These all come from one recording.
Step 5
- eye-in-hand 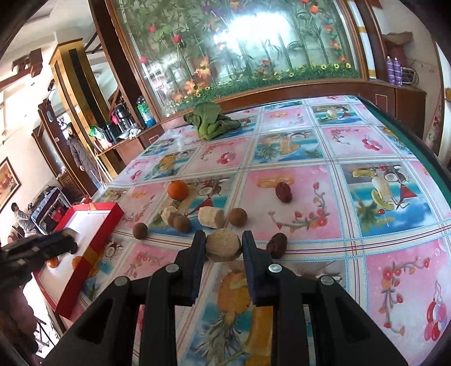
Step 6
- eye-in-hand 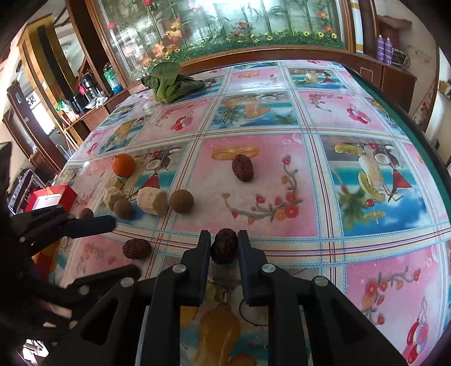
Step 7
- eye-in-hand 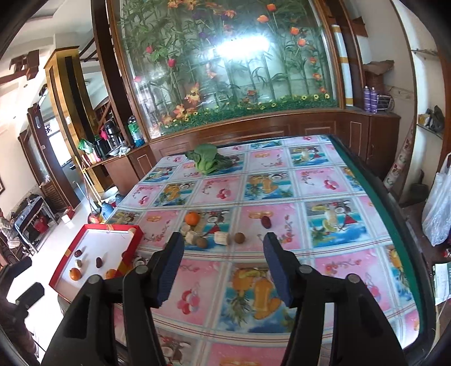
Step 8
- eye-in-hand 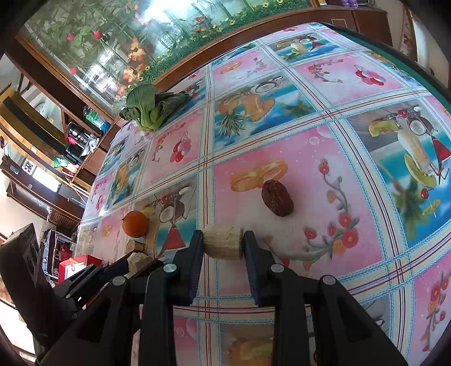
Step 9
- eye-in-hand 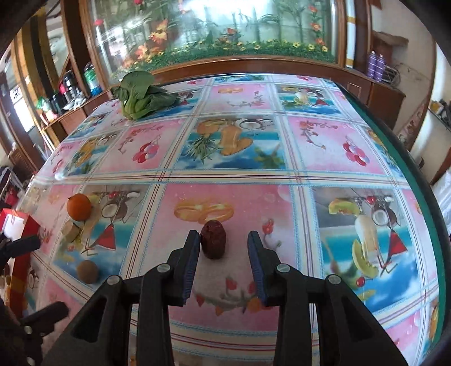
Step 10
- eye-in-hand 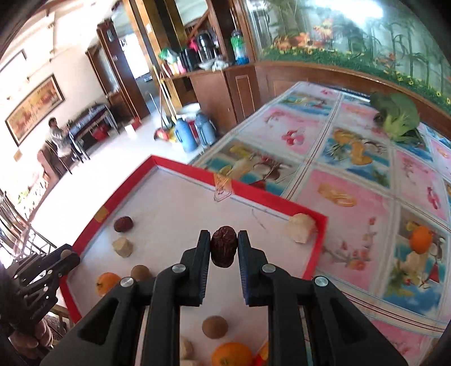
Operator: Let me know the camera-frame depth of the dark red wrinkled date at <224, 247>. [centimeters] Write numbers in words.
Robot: Eleven centimetres
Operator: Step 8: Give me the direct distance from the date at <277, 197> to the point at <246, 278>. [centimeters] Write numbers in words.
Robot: Six centimetres
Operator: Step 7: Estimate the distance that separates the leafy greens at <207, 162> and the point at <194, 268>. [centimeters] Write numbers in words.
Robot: Thirty-six centimetres
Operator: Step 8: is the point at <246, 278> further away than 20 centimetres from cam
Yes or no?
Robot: No
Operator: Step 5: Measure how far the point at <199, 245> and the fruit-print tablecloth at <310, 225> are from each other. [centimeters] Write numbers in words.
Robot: Twelve centimetres
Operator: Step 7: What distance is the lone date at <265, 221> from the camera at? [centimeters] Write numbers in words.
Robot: Thirty-three centimetres
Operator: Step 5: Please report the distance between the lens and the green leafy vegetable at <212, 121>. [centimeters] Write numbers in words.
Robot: Forty-three centimetres
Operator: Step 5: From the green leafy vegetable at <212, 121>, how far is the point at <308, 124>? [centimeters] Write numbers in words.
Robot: Twenty-four centimetres
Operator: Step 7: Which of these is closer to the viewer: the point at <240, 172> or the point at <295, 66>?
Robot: The point at <240, 172>
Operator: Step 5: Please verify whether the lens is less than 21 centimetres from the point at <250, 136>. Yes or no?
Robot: No
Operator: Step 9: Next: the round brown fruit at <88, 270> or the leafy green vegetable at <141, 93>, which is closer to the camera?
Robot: The round brown fruit
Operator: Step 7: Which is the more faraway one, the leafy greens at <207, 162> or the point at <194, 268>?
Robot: The leafy greens at <207, 162>
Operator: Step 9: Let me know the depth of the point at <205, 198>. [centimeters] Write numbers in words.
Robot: Sixteen centimetres
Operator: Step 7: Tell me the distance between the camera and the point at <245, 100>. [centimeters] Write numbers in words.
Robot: One hundred twenty-eight centimetres
